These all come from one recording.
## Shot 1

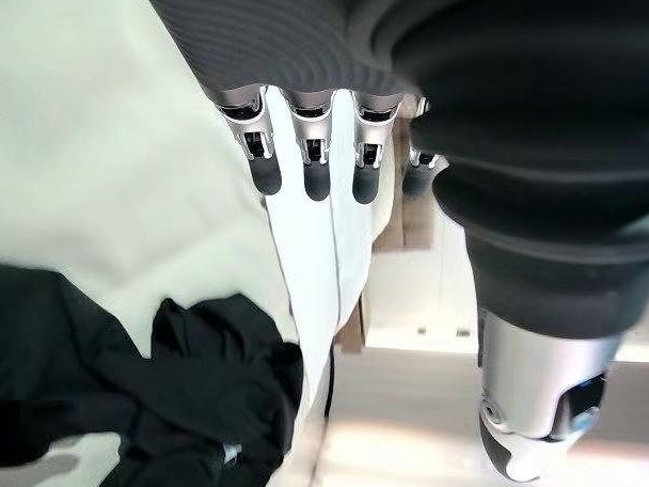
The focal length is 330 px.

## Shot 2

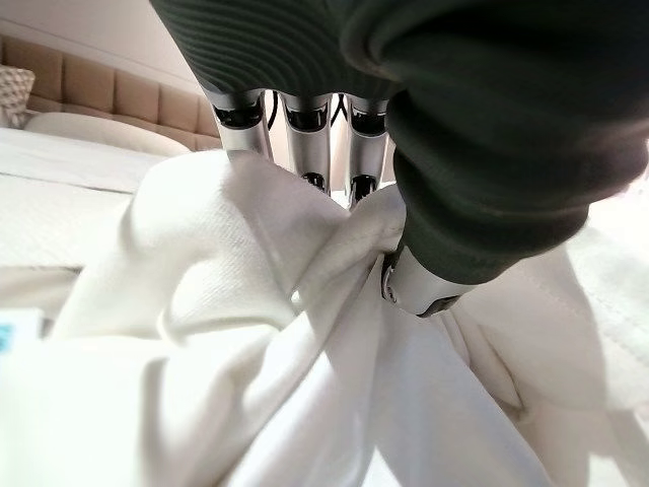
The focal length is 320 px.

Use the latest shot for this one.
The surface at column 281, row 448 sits 81 millimetres from the camera.
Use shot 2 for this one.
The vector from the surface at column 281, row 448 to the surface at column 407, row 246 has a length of 60 millimetres.
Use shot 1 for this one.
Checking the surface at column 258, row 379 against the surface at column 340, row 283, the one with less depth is the surface at column 258, row 379.
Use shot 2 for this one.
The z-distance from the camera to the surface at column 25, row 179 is 455 millimetres.
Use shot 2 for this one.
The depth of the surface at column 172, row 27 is 69 millimetres.
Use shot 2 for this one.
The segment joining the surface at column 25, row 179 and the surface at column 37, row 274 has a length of 287 millimetres.
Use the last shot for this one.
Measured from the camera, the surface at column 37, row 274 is 277 millimetres away.
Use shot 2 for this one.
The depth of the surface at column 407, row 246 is 73 millimetres.
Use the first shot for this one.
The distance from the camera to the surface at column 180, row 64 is 376 millimetres.
